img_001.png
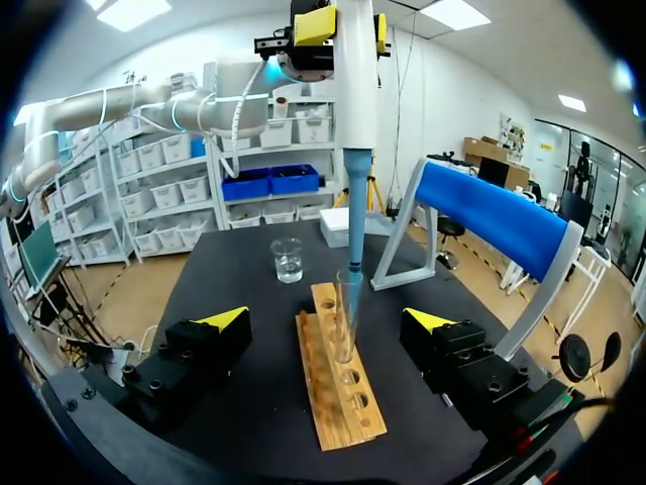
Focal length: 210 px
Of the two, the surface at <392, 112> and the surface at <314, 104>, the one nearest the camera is the surface at <314, 104>.
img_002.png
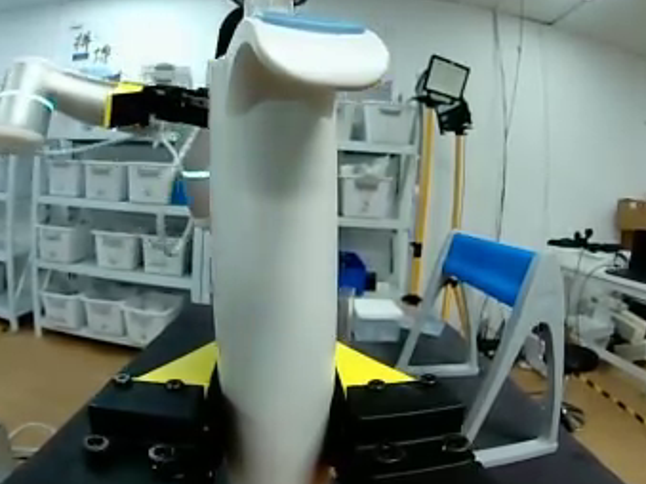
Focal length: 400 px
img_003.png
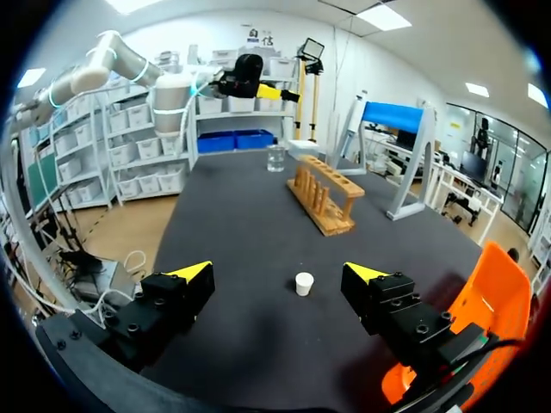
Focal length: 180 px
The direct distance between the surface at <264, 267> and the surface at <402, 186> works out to 1.1 feet.
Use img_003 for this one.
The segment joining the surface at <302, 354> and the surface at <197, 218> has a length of 1.0 feet.
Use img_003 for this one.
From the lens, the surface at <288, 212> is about 1.3 feet away.
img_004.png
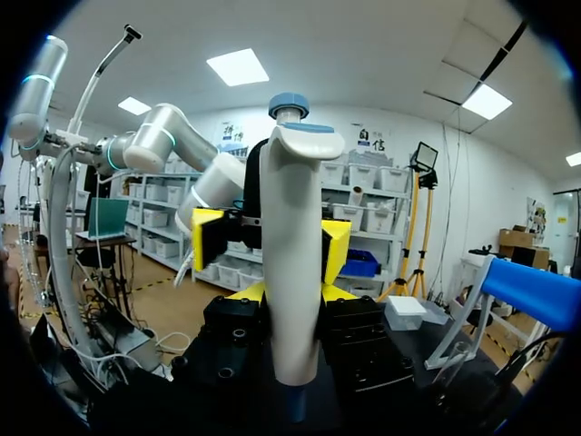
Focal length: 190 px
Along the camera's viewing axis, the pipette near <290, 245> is 0.2 feet out.
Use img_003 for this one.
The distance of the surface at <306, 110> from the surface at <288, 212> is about 8.0 feet.
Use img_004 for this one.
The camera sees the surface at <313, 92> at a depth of 7.0 feet.
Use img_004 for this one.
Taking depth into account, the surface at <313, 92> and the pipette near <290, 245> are 8.6 feet apart.
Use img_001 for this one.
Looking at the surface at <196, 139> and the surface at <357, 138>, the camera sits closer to the surface at <357, 138>.
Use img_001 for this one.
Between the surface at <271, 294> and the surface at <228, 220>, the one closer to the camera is the surface at <271, 294>.
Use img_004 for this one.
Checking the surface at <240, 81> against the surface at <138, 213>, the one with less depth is the surface at <240, 81>.
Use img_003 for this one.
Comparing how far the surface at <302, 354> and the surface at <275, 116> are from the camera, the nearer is the surface at <302, 354>.
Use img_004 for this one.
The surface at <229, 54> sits 4.7 feet from the camera.
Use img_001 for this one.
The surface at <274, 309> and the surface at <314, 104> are 6.3 feet apart.
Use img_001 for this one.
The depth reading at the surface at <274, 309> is 1.3 feet.
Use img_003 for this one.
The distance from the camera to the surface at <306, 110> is 7.8 feet.
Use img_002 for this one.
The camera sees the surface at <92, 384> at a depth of 5.9 feet.
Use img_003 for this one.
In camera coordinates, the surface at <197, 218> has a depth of 1.1 feet.
